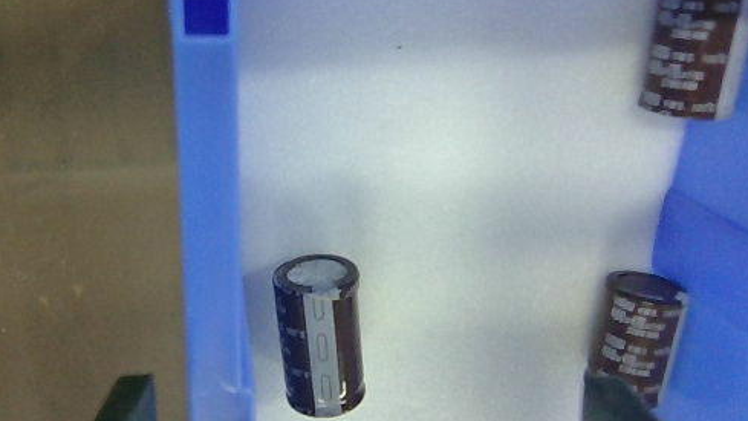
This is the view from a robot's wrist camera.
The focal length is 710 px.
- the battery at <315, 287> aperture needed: 28 mm
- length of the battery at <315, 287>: 59 mm
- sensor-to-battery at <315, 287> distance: 250 mm
